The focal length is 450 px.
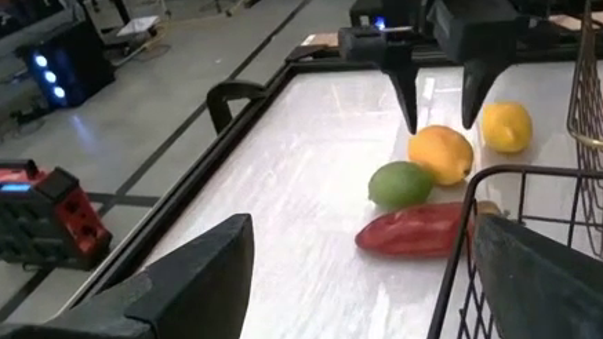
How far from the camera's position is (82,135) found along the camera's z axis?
2.762 metres

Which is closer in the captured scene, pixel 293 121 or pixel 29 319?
pixel 293 121

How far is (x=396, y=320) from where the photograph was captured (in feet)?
1.104

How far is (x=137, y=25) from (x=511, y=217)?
416.9cm

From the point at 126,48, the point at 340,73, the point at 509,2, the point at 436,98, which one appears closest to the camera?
the point at 509,2

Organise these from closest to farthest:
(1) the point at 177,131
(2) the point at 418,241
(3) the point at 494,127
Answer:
(2) the point at 418,241 < (3) the point at 494,127 < (1) the point at 177,131

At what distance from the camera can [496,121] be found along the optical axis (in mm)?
453

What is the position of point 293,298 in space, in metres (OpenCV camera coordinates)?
(-0.007, 0.108, 0.377)

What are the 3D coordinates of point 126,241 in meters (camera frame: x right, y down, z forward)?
(-0.177, 0.073, 0.462)

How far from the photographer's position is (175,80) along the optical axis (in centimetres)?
316.3

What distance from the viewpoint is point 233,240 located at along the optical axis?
90 mm

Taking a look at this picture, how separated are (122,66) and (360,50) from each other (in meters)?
3.730

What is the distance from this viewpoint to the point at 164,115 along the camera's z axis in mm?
2747

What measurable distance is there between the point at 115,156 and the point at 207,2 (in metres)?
2.875

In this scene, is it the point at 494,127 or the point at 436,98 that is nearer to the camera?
the point at 494,127

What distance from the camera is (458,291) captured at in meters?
0.344

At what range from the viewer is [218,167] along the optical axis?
0.569 meters

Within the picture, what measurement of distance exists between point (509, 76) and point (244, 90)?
1.230 feet

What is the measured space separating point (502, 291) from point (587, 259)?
18mm

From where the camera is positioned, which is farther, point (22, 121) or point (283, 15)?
point (283, 15)

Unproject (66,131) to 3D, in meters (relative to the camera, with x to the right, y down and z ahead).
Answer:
(-1.480, -0.241, 2.872)

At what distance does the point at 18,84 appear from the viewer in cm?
305.6

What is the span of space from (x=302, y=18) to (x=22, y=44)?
2021mm
